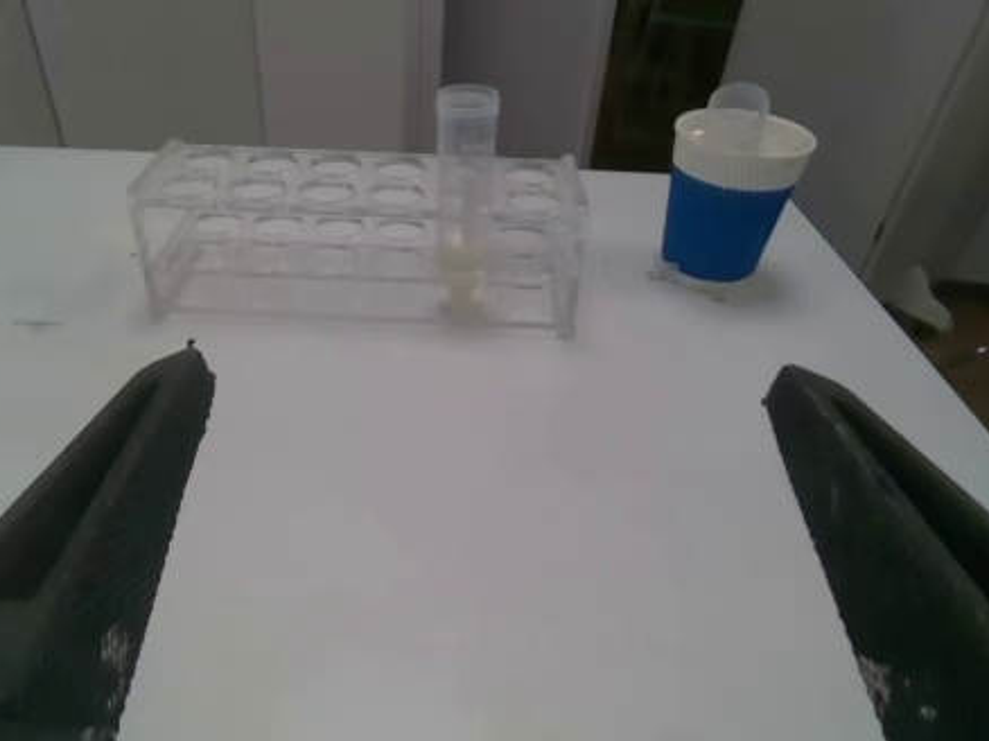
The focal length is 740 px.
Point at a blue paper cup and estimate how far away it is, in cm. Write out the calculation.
Pixel: (732, 179)
Edges: (728, 281), (747, 111)
Size in the image = √((747 - 728)² + (281 - 111)²) = 171 px
Physical size ≈ 9.8 cm
Depth = focal length · physical size / size in the image = 740 · 9.8 / 171 = 42.4 cm
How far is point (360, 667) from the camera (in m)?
0.255
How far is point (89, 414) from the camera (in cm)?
35.3
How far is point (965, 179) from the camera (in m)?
1.580
